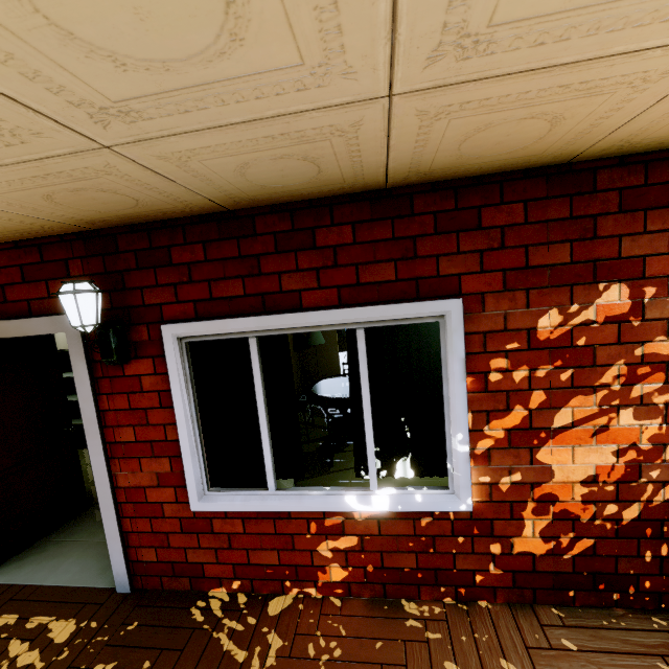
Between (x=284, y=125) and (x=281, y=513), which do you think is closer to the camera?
(x=284, y=125)

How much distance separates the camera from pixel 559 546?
7.16 feet

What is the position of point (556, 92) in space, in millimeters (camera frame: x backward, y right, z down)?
(-1119, 743, -810)

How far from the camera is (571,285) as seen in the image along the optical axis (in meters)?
1.96

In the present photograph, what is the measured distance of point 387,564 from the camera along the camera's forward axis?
2.37 meters

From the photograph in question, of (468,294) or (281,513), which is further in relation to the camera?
(281,513)

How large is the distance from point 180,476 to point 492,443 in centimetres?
223

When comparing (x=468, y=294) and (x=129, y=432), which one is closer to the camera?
(x=468, y=294)

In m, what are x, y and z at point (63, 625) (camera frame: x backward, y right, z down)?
(-2.44, -1.98, 2.12)

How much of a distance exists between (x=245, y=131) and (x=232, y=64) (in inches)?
13.5

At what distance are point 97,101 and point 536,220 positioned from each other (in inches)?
82.2

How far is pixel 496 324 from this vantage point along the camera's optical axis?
6.71 ft

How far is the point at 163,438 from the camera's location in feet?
8.13

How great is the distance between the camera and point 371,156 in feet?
4.95

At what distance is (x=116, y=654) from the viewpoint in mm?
2195

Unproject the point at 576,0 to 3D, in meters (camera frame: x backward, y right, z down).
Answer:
(-0.74, 0.54, -0.74)

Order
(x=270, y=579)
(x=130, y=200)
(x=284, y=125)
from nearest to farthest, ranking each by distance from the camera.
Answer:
(x=284, y=125), (x=130, y=200), (x=270, y=579)

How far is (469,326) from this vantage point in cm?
207

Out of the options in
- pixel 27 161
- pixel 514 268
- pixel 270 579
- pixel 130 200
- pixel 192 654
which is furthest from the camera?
pixel 270 579

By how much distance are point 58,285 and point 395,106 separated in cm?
260

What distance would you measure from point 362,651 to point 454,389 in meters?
1.72

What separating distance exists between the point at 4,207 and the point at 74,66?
1.41 metres

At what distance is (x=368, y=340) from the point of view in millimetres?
2322
